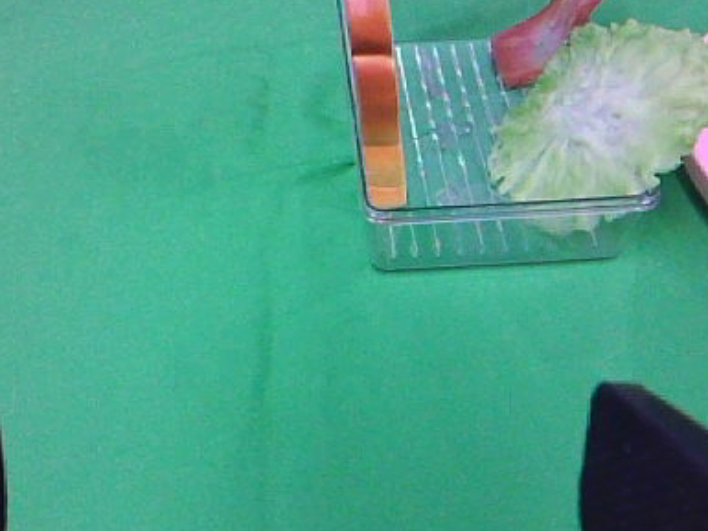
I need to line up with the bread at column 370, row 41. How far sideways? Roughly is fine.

Right: 4 cm

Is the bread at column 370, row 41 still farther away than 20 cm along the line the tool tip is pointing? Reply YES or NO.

YES

